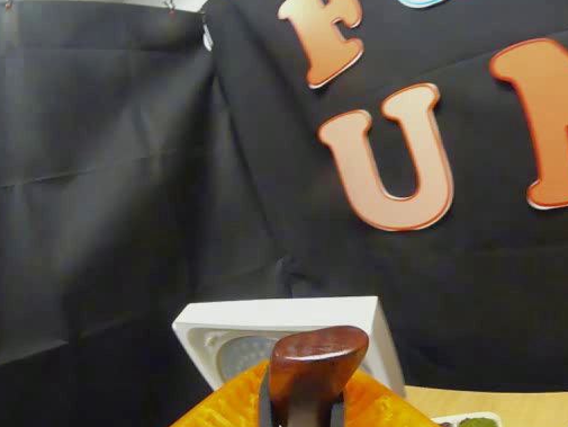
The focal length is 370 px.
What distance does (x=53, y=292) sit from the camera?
2.391 feet

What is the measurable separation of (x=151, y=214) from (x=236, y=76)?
21.27 inches

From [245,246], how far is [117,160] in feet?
1.739

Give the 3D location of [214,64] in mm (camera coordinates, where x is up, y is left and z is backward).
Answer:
(587, 249, -1155)

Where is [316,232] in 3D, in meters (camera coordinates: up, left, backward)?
(-0.057, -0.085, -0.942)

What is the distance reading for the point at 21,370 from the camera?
1.936 feet

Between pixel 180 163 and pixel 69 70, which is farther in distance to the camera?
pixel 180 163

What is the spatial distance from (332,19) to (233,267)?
894mm

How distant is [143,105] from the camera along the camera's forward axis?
1048 mm

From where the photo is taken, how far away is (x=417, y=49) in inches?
23.07

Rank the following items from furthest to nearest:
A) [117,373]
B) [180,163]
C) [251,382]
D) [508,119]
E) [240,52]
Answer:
[180,163] > [240,52] > [117,373] > [508,119] > [251,382]

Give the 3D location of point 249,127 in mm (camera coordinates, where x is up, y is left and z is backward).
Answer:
(288, 105, -1049)

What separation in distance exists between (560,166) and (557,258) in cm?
18.0

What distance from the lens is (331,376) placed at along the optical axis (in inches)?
3.81

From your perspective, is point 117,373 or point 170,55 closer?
point 117,373

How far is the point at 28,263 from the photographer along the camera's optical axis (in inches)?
27.95

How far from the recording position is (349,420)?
93 mm

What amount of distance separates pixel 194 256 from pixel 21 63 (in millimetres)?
849

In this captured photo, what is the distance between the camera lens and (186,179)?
1.141m

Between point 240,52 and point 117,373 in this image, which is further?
point 240,52

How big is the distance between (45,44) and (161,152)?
554mm

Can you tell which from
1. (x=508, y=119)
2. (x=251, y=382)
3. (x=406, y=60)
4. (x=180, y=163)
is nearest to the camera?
(x=251, y=382)

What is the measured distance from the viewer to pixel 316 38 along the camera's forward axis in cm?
75.7
